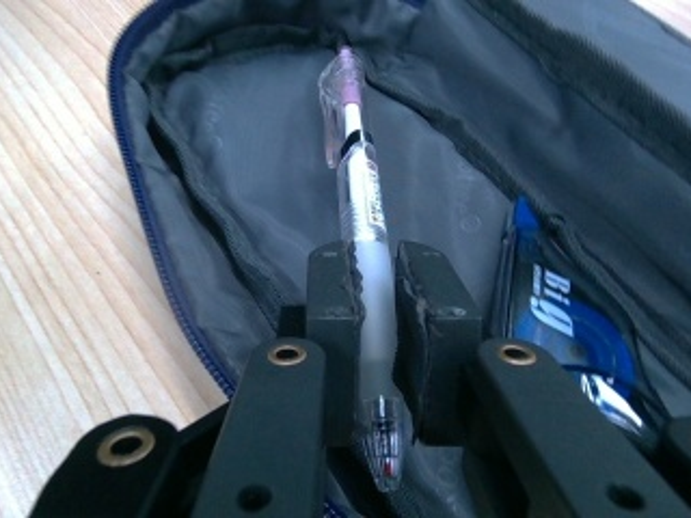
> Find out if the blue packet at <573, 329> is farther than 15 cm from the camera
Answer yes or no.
No.
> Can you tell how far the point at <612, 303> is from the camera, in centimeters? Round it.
13 cm from the camera.
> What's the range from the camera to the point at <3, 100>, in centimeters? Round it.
I'd say 19 cm.
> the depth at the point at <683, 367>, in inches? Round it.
Looks like 5 in.
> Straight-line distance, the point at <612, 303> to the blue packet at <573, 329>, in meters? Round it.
About 0.02 m.
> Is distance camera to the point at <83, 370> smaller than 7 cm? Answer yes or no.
No.
